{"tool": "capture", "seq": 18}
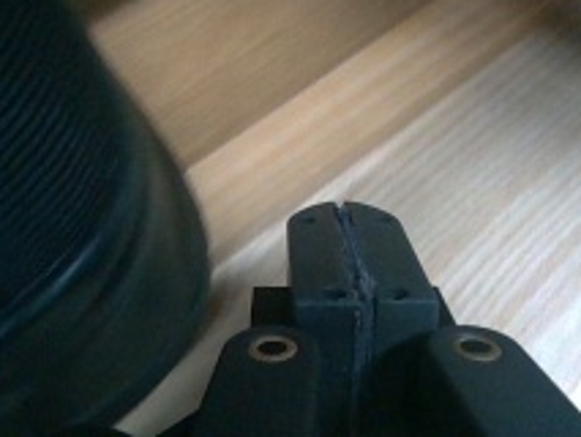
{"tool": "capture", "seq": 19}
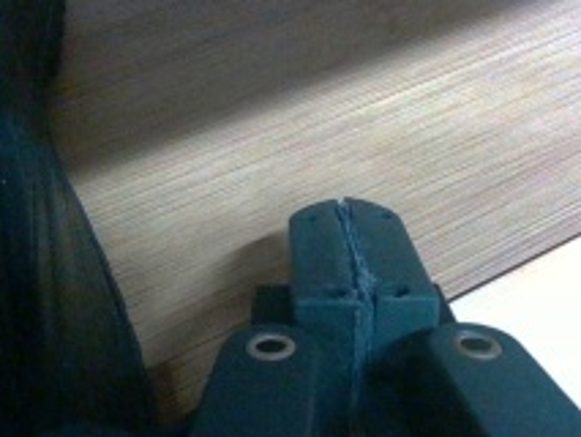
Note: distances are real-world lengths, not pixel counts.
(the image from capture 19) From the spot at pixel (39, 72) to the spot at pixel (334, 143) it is 2.7 inches.
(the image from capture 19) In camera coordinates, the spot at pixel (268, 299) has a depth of 3.4 inches.
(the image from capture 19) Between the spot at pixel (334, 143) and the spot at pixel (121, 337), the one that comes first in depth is the spot at pixel (121, 337).
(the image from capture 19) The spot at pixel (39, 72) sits 5.2 inches from the camera.
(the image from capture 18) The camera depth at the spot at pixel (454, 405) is 2.4 inches.
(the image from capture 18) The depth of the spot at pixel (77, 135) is 3.3 inches.
